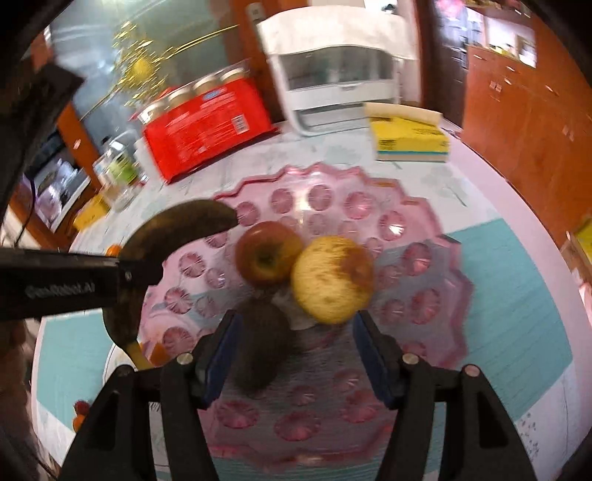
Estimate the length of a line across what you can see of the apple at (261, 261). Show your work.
Real size ≈ 6.1 cm
Endpoints: (251, 283), (281, 223)
Apparent size = √((281 - 251)² + (283 - 223)²) = 67 px
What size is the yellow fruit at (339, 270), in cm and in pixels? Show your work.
Real size ≈ 6.6 cm
Endpoints: (308, 312), (359, 246)
Apparent size = √((359 - 308)² + (312 - 246)²) = 83 px
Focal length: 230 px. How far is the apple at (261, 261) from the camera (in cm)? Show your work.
Depth = focal length · real size / apparent size = 230 · 6.1 / 67 = 20.9 cm
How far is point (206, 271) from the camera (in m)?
0.23
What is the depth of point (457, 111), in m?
1.78
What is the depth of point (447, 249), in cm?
14.5
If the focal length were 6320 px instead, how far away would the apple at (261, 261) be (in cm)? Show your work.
Depth = focal length · real size / apparent size = 6320 · 6.1 / 67 = 575.4 cm
